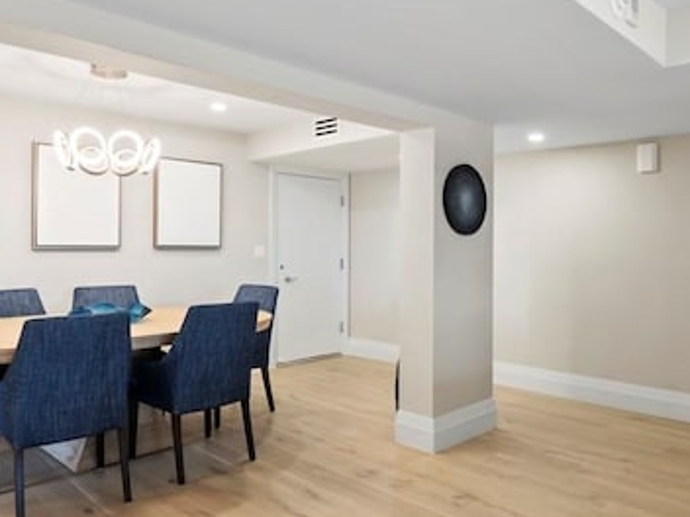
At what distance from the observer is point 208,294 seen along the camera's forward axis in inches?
205

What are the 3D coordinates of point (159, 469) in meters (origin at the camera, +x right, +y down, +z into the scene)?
(-1.01, 1.15, 3.14)

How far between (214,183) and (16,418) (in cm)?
304

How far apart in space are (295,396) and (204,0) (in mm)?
3378

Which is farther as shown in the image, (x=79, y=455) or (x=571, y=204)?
(x=571, y=204)

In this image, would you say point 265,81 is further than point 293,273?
No

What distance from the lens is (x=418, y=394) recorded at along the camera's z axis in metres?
3.45

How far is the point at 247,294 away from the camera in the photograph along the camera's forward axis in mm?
4544

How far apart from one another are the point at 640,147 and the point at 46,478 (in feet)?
14.4

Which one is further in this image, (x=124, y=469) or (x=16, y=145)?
(x=16, y=145)

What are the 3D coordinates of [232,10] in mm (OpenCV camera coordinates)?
(-388, -858, 1917)

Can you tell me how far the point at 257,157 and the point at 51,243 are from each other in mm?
1946

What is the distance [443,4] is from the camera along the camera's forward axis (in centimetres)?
183

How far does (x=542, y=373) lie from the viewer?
4.76m

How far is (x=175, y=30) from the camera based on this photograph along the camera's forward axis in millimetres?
2104

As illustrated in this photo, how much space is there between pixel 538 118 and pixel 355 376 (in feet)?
9.40

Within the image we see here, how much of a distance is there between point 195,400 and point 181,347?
306 mm

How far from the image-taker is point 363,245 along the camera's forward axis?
20.2ft

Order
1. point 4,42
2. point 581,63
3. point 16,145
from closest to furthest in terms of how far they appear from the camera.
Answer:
point 4,42
point 581,63
point 16,145

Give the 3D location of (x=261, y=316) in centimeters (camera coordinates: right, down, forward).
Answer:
(-59, 40, 400)

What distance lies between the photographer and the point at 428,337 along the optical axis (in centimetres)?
340

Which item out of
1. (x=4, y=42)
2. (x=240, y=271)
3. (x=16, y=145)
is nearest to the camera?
(x=4, y=42)

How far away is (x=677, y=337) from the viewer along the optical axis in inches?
159
